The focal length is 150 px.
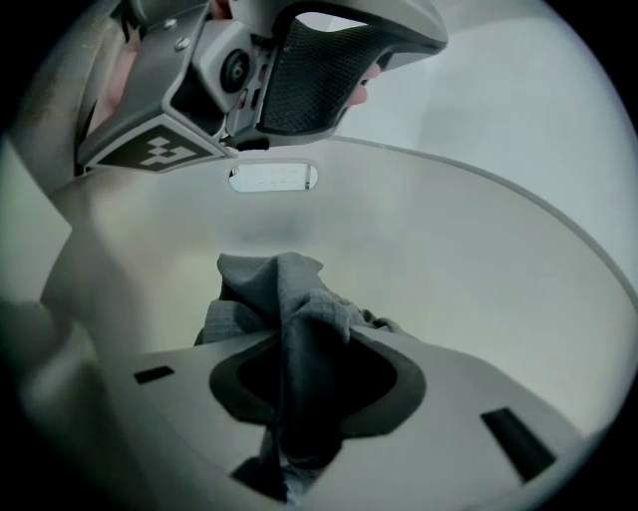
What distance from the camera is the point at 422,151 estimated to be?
0.884ft

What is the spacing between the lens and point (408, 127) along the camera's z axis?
245mm

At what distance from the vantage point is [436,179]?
0.854ft

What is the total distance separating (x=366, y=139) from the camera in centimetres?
25.7

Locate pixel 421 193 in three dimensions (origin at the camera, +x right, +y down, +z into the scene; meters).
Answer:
(0.214, -0.127, 0.273)

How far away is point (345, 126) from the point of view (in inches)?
9.45

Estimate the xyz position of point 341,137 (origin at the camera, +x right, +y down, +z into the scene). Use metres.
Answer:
(0.042, -0.227, 0.253)

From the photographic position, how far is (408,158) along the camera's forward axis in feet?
0.88

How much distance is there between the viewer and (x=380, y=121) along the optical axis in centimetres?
23.7

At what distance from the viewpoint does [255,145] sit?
7.9 centimetres

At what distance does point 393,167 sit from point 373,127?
0.301 feet

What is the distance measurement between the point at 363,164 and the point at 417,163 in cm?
12.8

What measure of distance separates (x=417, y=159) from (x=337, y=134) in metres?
0.18

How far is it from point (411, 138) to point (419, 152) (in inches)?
1.48

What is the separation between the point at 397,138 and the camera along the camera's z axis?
26.0 centimetres

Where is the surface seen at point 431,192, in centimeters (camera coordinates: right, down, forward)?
(23.8, -13.0, 26.8)
